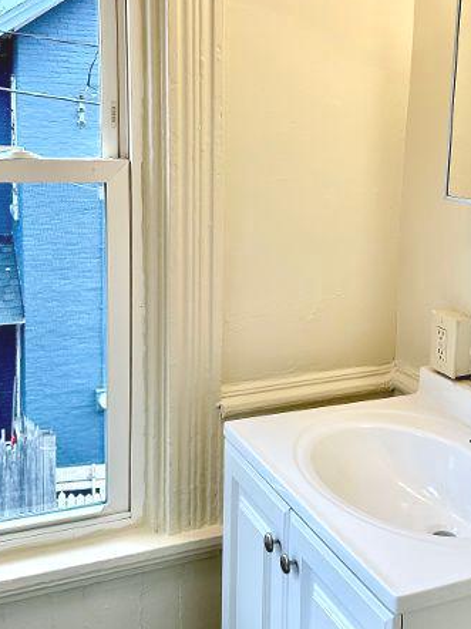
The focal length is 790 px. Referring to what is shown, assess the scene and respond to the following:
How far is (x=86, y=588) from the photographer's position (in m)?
1.69

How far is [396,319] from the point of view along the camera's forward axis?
73.6 inches

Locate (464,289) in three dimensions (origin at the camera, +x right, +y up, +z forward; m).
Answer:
(0.48, 0.05, 1.62)

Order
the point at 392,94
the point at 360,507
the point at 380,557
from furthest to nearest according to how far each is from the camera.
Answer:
the point at 392,94 → the point at 360,507 → the point at 380,557

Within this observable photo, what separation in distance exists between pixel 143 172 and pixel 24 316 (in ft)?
1.22

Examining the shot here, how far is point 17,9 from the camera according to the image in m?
1.49

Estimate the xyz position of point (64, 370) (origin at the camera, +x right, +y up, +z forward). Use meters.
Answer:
(-0.35, -0.11, 1.67)

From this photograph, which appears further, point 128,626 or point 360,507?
point 128,626

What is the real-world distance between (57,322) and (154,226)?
0.28 meters

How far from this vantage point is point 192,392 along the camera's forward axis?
169 cm

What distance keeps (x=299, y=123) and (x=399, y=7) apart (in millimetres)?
349

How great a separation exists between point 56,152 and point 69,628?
0.97 meters

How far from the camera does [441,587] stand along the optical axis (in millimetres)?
1035

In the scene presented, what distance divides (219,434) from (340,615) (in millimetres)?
621

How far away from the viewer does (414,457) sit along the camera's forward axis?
5.00 ft

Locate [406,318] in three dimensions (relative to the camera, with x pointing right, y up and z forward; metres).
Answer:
(0.40, -0.01, 1.84)

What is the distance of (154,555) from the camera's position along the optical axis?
67.6 inches

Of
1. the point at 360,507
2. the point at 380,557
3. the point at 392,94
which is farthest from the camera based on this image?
the point at 392,94

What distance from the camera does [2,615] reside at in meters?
1.64

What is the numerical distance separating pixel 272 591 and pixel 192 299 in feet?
1.91

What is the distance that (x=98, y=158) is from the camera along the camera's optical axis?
1.59 m

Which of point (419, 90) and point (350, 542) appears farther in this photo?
point (419, 90)

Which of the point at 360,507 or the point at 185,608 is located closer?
the point at 360,507
